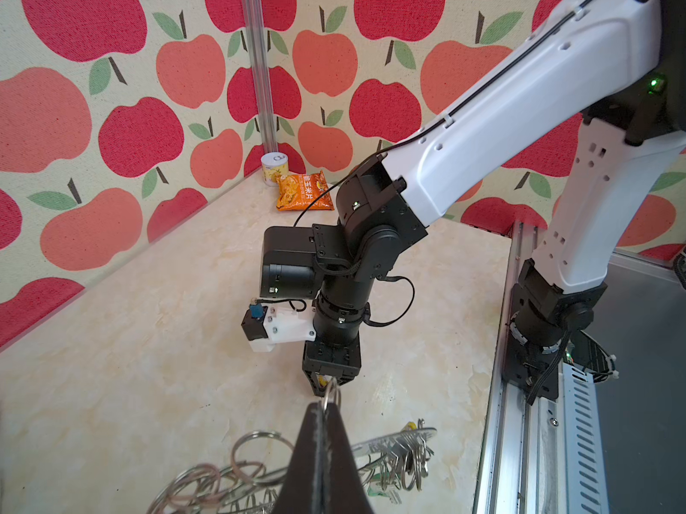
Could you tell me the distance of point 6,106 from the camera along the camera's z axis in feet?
1.285

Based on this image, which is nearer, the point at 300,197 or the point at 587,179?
the point at 587,179

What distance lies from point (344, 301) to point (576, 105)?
242 millimetres

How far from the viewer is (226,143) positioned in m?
0.780

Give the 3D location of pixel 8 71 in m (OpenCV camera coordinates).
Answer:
(-0.496, -0.257, 0.383)

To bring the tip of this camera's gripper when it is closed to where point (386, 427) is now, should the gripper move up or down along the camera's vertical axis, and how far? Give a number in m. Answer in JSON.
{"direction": "down", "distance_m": 0.166}

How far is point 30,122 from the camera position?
0.419 metres

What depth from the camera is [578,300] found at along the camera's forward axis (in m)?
0.395

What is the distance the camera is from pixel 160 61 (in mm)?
566

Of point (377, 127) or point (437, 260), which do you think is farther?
point (377, 127)

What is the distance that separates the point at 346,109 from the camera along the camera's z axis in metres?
0.756

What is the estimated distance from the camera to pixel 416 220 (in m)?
0.251

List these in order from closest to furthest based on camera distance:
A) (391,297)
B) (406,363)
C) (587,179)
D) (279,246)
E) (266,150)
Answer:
(279,246), (587,179), (406,363), (391,297), (266,150)

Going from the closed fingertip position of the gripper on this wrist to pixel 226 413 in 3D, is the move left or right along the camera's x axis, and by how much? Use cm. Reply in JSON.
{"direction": "left", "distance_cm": 15.7}

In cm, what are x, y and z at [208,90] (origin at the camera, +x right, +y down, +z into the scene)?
(-33.6, -38.8, 68.4)

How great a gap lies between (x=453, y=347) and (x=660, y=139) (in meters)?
0.333

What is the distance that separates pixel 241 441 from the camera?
365mm

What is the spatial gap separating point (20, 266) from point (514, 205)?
100.2 centimetres

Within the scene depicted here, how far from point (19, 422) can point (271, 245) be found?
45.7cm

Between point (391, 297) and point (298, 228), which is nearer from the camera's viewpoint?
point (298, 228)

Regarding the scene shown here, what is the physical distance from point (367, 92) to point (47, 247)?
731 mm

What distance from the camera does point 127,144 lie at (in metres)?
0.557

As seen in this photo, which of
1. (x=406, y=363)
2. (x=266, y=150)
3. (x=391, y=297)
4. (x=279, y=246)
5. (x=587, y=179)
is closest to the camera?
(x=279, y=246)

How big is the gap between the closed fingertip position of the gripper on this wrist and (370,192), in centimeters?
19.3

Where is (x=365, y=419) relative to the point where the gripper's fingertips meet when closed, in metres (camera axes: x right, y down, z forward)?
(0.036, 0.159, 0.308)

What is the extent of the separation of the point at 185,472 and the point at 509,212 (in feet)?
2.578

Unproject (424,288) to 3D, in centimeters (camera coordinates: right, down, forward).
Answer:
(15.3, 5.6, 57.0)
